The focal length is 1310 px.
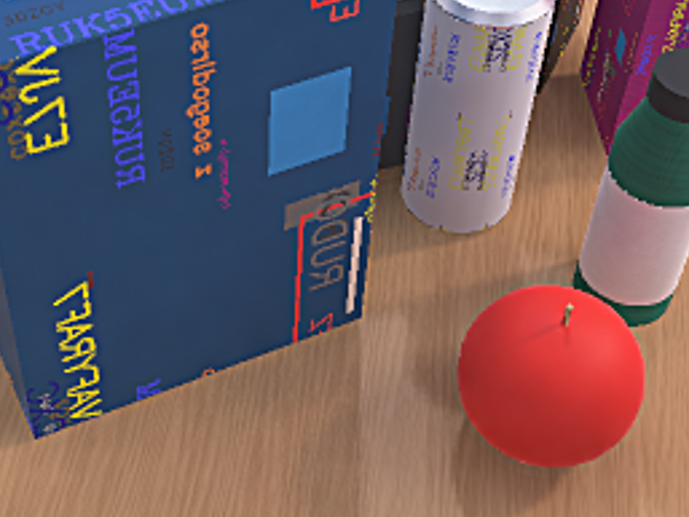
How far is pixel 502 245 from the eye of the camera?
0.633 meters

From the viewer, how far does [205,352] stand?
1.828 ft

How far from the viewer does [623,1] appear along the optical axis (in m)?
0.641

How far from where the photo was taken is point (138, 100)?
17.10 inches

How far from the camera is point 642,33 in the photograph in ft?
2.024

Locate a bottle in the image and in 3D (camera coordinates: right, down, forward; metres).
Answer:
(655, 188), at (0.124, -0.028, 0.540)

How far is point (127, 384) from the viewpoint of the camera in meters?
0.547

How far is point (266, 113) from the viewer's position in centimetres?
47.0
